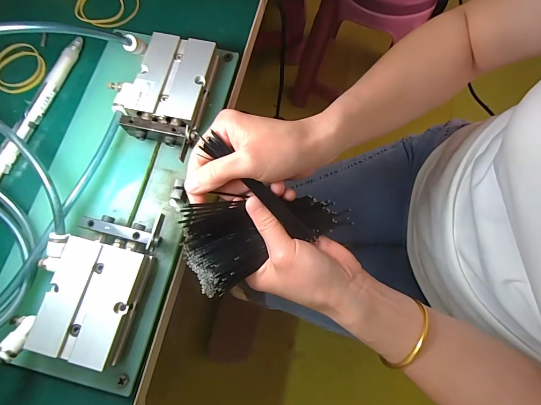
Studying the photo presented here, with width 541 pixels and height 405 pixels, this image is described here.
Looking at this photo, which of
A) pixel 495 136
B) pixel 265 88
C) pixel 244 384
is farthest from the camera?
pixel 265 88

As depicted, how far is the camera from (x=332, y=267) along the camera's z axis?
22.8cm

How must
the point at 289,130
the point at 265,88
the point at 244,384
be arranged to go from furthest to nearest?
the point at 265,88 > the point at 244,384 > the point at 289,130

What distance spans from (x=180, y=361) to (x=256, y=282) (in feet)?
2.390

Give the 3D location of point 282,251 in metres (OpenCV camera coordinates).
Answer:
(0.009, 0.036, 0.221)

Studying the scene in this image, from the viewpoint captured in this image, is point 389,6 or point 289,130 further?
point 389,6

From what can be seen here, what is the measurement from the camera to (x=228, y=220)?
0.240 metres

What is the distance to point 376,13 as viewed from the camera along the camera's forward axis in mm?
694

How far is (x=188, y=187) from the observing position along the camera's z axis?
0.719 feet

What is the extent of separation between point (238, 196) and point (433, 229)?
251mm

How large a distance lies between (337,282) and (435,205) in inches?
8.08

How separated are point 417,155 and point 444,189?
0.112 metres

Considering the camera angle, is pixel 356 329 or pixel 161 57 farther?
pixel 161 57

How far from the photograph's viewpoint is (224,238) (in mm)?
235

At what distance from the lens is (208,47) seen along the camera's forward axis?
0.814ft

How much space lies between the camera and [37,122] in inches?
10.24

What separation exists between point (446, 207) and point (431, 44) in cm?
17.2

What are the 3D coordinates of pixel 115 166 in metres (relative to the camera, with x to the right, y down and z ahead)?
(-0.125, -0.029, 0.243)

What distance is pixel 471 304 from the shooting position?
32.3cm

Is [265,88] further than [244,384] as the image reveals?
Yes

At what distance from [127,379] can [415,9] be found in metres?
0.847

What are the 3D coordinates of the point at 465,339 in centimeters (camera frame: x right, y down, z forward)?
(15.6, 11.0, 24.3)

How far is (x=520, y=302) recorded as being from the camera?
0.259 metres
